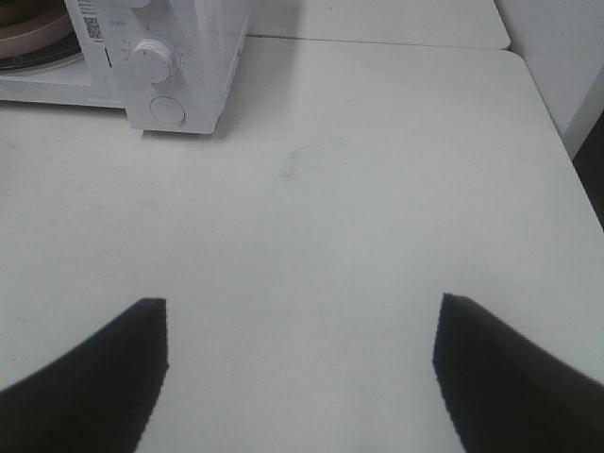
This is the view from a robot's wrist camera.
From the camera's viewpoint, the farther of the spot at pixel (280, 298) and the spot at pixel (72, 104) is the spot at pixel (72, 104).
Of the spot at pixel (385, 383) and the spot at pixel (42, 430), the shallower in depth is the spot at pixel (42, 430).
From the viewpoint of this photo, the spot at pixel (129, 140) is 53.6cm away.
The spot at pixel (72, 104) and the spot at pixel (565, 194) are 54.5cm apart.
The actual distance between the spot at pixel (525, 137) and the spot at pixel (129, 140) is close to 45.7cm.
